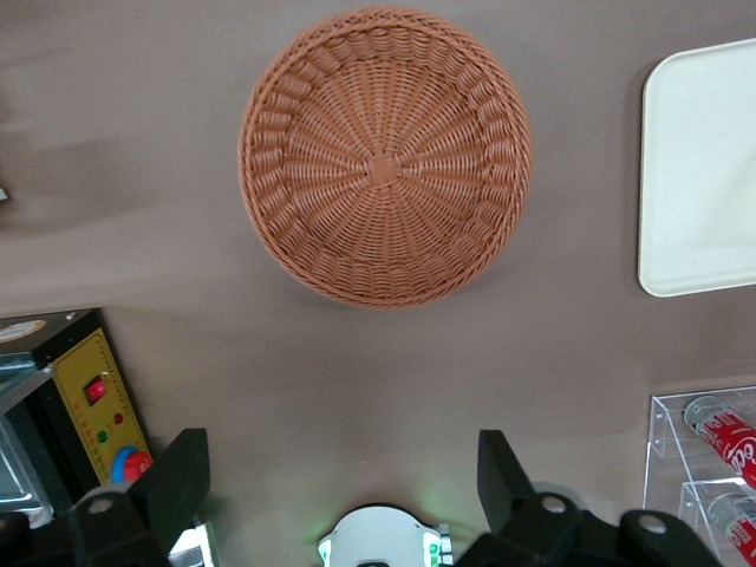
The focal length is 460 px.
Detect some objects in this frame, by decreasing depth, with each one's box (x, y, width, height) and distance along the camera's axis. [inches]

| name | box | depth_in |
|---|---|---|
| clear acrylic rack | [644, 386, 112, 181] | 25.5 |
| red soda bottle | [684, 396, 72, 93] | 22.5 |
| white rectangular tray | [638, 39, 118, 257] | 20.6 |
| black and yellow machine | [0, 309, 151, 204] | 19.8 |
| round wicker basket | [240, 8, 292, 300] | 19.3 |

